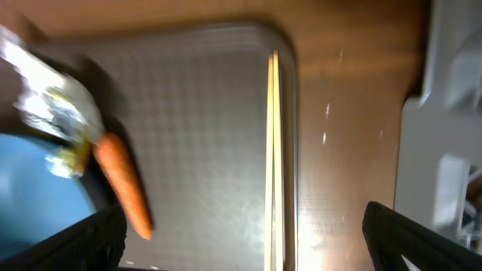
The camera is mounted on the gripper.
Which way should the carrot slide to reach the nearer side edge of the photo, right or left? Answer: Left
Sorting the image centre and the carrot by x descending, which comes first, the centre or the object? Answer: The centre
